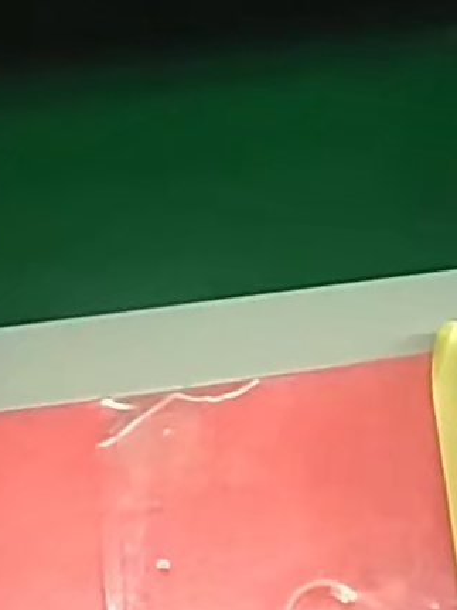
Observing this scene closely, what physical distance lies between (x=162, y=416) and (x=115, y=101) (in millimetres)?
303

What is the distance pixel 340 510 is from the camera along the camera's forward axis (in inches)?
14.72

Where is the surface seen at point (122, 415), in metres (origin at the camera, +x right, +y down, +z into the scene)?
(-0.042, 0.043, 0.393)

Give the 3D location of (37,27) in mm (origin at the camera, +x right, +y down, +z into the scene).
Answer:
(-118, -172, 593)

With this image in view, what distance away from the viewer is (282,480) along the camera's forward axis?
381 millimetres

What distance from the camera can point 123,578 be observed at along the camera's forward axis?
1.217 feet

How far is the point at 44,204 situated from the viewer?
628 mm

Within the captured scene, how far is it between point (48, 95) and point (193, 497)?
0.33 meters

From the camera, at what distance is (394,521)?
1.214 feet

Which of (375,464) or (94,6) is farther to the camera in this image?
(94,6)

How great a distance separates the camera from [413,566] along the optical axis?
0.36 metres

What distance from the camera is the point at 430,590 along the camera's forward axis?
361 millimetres

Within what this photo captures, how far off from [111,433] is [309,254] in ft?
1.03

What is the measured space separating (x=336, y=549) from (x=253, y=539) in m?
0.03

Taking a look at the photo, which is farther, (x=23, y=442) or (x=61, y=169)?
(x=61, y=169)

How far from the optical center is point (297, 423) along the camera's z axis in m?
0.39

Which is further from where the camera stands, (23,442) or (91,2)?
(91,2)

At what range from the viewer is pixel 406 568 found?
364 millimetres

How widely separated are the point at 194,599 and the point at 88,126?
0.35 metres

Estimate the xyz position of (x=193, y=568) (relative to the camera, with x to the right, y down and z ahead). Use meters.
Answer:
(-0.013, 0.098, 0.371)

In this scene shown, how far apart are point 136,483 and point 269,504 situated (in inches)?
2.05
